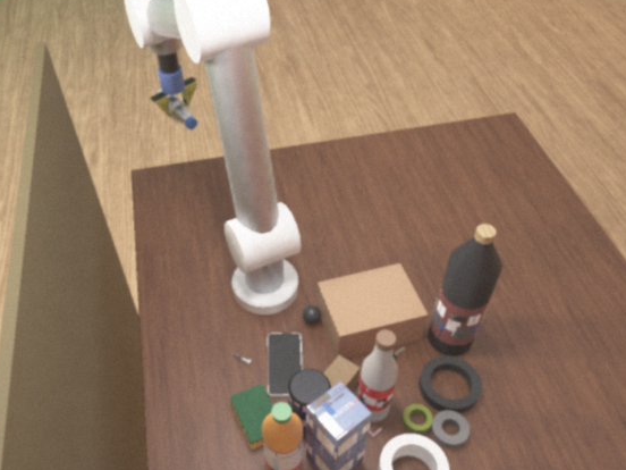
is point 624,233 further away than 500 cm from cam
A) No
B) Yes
A)
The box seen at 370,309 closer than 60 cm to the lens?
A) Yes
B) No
B)
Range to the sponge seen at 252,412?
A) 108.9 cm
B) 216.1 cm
A)
